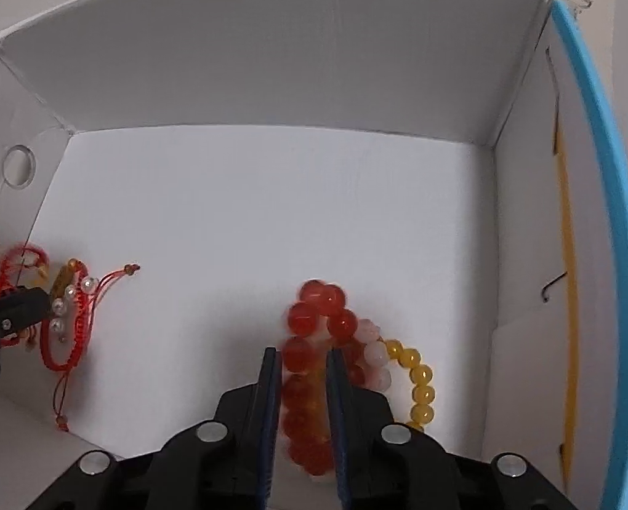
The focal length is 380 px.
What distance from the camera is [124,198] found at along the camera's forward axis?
0.765 ft

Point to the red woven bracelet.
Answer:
(16,259)

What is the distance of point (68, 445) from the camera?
0.573ft

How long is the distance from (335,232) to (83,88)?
203mm

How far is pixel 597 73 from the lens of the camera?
0.297 feet

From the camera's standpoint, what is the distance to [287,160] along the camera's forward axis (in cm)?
22.6

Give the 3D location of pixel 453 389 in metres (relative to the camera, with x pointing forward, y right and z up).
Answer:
(0.172, 0.070, -0.066)

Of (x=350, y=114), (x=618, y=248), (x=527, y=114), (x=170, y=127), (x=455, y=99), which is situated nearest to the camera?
(x=618, y=248)

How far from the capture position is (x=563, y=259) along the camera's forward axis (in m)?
0.110

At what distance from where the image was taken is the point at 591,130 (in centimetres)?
9.0

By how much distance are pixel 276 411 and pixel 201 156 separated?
18.8 centimetres

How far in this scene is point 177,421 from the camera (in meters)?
0.181

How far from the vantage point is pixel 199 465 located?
64 mm

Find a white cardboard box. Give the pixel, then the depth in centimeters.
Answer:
(265, 50), 17.8 centimeters

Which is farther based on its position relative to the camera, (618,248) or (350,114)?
(350,114)

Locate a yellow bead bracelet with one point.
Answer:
(418, 376)

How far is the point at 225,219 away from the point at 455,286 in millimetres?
134

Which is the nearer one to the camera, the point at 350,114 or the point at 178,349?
the point at 178,349

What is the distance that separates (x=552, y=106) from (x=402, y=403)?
0.486ft

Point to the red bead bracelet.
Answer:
(315,296)

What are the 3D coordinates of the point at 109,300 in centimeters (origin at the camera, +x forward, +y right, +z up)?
(20.9, -12.6, -2.7)
